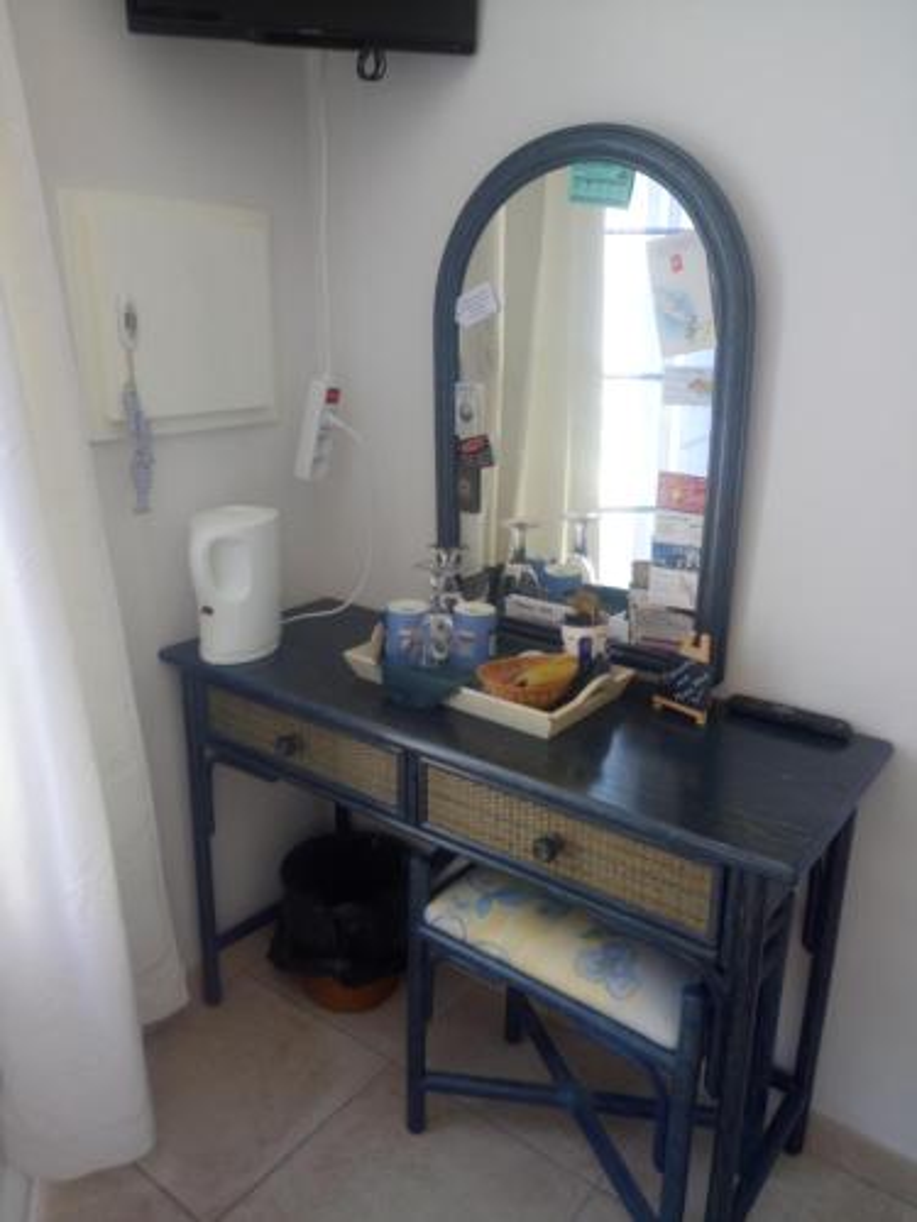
1. Which is closest to the camera between the white serving tray and the black waste bin? Answer in JSON.
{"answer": "white serving tray"}
2. Width of the black waste bin greater than 0.08 m? Answer in JSON.
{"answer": true}
3. Can u tell how long the white electric kettle is
Use meters. Answer in JSON.
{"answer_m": 0.21}
